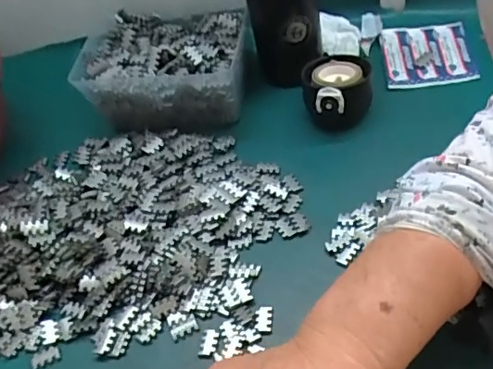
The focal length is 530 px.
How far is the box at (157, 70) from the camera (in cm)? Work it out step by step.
Opposite edges: (68, 75), (244, 75)
Real span ~ 17.2 cm
Apparent span = 244 - 68 = 176 px
Distance from the camera = focal length * real span / apparent span = 530 * 17.2 / 176 = 51.8 cm
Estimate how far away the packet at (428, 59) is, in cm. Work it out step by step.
Opposite edges: (383, 60), (469, 51)
Real span ~ 8.5 cm
Apparent span = sqrt((469 - 383)**2 + (60 - 51)**2) = 86 px
Distance from the camera = focal length * real span / apparent span = 530 * 8.5 / 86 = 52.4 cm
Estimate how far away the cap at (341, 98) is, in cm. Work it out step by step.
Opposite edges: (337, 55), (337, 132)
Real span ~ 6.9 cm
Apparent span = 132 - 55 = 77 px
Distance from the camera = focal length * real span / apparent span = 530 * 6.9 / 77 = 47.5 cm
